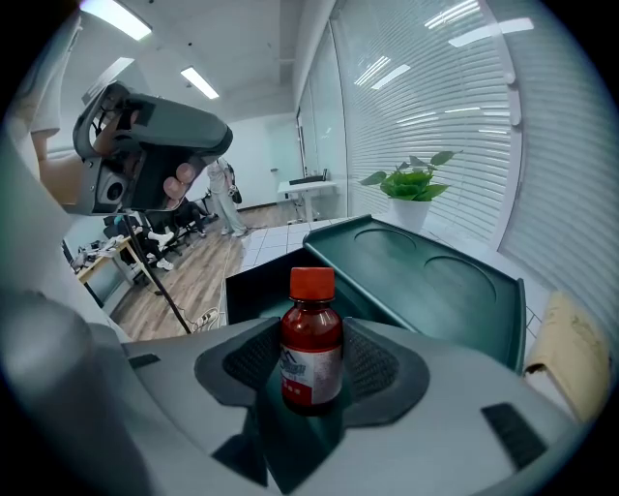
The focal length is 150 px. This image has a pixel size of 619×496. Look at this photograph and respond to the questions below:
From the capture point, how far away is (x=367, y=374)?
2.68 inches

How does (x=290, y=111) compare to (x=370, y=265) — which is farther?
(x=290, y=111)

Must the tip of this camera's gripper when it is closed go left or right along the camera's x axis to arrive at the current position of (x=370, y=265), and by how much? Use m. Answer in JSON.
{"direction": "right", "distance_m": 0.070}

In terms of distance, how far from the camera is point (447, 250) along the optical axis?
14.9cm

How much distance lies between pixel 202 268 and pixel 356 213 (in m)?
1.970

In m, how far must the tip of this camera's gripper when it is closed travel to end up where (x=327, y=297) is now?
0.026

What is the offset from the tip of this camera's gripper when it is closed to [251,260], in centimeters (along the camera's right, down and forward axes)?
(-12.4, -2.5, 20.2)

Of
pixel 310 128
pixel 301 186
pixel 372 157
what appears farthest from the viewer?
pixel 310 128

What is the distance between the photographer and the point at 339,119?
102.8cm

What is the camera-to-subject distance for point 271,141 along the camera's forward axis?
327.5 cm

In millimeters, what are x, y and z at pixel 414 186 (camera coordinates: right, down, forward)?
(206, -122, 246)

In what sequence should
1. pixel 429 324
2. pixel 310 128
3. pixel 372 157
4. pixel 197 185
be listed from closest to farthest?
1. pixel 429 324
2. pixel 372 157
3. pixel 310 128
4. pixel 197 185

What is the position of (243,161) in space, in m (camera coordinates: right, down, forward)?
(-1.846, -2.325, 3.421)

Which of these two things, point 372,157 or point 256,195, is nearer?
point 372,157

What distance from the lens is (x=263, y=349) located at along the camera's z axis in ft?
0.268

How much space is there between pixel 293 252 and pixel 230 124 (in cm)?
473.3

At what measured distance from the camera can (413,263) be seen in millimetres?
141

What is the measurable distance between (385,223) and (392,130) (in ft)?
2.172

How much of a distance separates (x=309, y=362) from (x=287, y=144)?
4328 millimetres

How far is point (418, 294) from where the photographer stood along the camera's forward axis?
0.106 m

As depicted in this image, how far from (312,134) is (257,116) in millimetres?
2262

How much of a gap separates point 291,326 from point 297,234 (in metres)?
0.320

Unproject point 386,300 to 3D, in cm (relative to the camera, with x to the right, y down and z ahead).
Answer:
(6.1, 4.3, 10.7)

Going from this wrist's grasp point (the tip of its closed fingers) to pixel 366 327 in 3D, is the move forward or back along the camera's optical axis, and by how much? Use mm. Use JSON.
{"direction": "back", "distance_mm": 25}

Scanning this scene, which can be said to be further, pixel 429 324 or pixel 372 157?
pixel 372 157

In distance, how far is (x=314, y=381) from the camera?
0.084 m

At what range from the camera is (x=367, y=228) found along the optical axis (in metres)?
0.227
